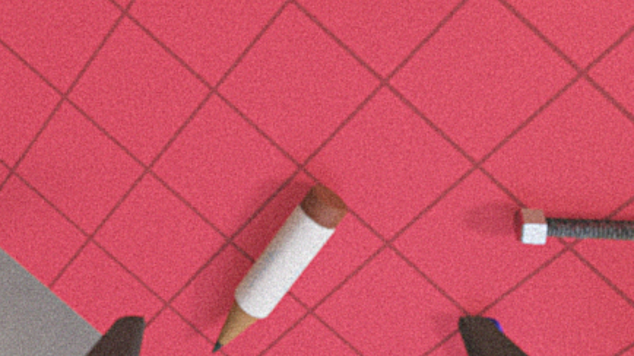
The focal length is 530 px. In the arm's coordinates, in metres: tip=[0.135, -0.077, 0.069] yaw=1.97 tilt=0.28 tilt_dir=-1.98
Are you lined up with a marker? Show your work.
Marker: at (282, 260)
Spot straight below the gripper: (329, 172)
Gap right in the image: about -0.017 m
Gap up in the image: about -0.032 m
Image right, in the arm's axes = (cos(yaw), sin(yaw)) = (cos(1.97), sin(1.97)) = (-0.389, 0.921)
Image up, in the arm's axes = (-sin(yaw), cos(yaw)) = (-0.921, -0.389)
Move = gap right * image right + gap up * image up = -0.017 * (-0.389, 0.921) + (-0.032) * (-0.921, -0.389) = (0.036, -0.003) m
New position = tip + move = (0.135, -0.077) + (0.036, -0.003) = (0.171, -0.080) m
Length of the move = sqrt(0.036^2 + (-0.003)^2) = 0.036 m
Lined up (within 0.02 m)? 0.036 >= 0.02, so no
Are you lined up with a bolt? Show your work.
Bolt: at (593, 228)
Spot straight below the gripper: (329, 172)
Gap right in the image: about 0.097 m
Gap up in the image: about -0.012 m
Image right, in the arm's axes = (cos(yaw), sin(yaw)) = (cos(1.97), sin(1.97)) = (-0.389, 0.921)
Image up, in the arm's axes = (-sin(yaw), cos(yaw)) = (-0.921, -0.389)
Move = gap right * image right + gap up * image up = 0.097 * (-0.389, 0.921) + (-0.012) * (-0.921, -0.389) = (-0.027, 0.094) m
New position = tip + move = (0.135, -0.077) + (-0.027, 0.094) = (0.108, 0.017) m
Length of the move = sqrt((-0.027)^2 + 0.094^2) = 0.098 m
Lined up (within 0.02 m)? 0.098 >= 0.02, so no
